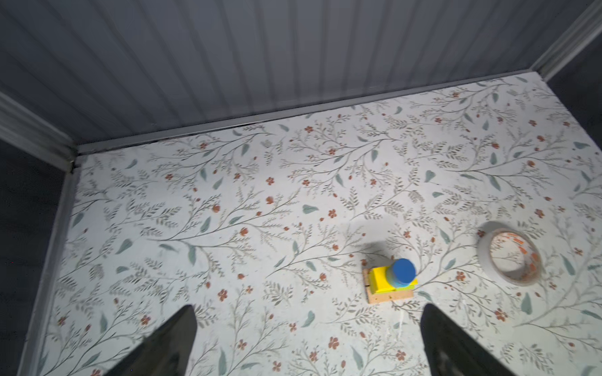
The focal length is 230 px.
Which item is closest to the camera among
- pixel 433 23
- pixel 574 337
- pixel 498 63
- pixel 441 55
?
pixel 574 337

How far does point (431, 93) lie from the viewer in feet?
1.800

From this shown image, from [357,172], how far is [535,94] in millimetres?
492

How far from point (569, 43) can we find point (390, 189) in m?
0.564

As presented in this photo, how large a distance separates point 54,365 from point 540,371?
2.459 feet

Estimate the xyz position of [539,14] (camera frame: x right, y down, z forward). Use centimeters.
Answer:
(50.6, -34.3, 46.3)

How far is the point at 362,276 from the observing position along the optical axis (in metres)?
0.394

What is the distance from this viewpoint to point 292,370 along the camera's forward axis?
0.348 meters

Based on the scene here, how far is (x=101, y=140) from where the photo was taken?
0.555 metres

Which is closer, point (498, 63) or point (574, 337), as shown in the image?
point (574, 337)

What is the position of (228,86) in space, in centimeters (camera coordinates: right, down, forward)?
(-15.4, -20.1, 48.9)

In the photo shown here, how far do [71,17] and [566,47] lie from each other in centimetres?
99.6

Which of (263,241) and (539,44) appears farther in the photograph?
(539,44)

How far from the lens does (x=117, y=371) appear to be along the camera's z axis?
0.209 feet

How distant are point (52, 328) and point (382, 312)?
544 mm

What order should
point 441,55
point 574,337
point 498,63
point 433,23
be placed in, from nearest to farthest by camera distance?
point 574,337, point 433,23, point 441,55, point 498,63

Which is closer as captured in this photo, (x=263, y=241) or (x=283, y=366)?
(x=283, y=366)

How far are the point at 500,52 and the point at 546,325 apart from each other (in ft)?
1.817

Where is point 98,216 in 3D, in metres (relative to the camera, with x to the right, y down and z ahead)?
(-0.396, 0.052, 0.457)

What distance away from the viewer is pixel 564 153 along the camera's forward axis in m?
0.471

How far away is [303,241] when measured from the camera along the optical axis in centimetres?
42.4

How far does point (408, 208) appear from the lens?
43.9 centimetres

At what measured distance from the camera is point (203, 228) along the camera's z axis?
1.445ft
